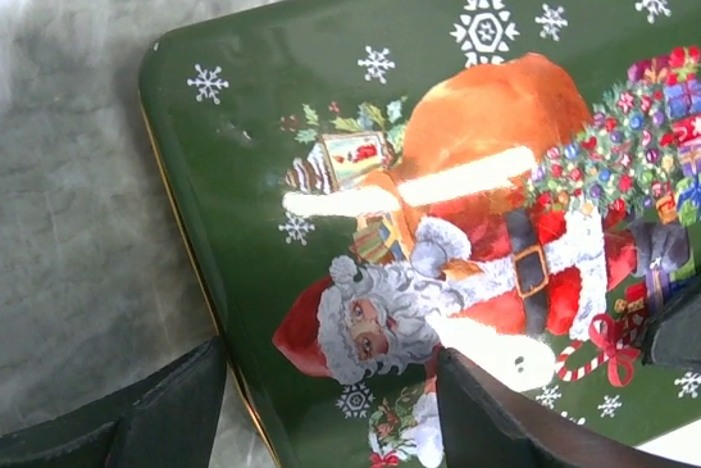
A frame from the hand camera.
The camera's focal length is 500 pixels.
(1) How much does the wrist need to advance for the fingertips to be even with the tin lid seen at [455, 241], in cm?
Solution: 2.2 cm
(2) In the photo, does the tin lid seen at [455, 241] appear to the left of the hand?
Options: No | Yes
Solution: No
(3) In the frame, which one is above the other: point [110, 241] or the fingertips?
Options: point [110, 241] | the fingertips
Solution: point [110, 241]
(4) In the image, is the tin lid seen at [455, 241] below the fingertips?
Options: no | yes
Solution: no
